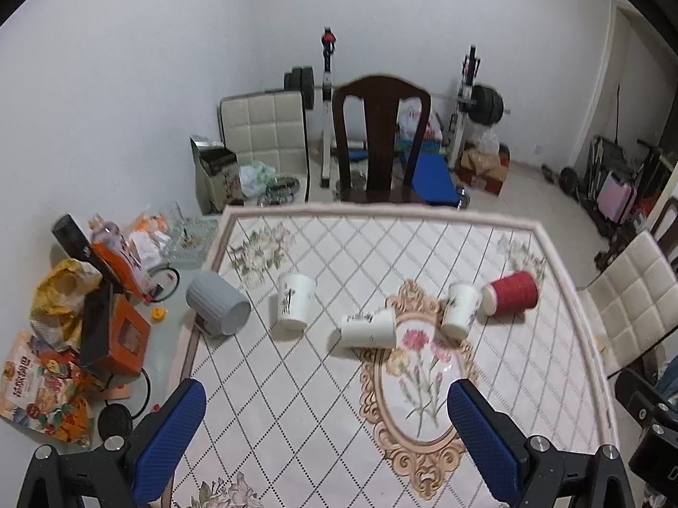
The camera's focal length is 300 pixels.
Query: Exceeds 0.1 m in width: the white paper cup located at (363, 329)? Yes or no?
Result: No.
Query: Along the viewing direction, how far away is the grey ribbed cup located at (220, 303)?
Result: 0.487 m.
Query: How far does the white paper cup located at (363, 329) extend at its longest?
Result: 0.092 m.
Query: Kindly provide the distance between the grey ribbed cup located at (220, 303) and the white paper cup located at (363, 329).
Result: 0.248 m.
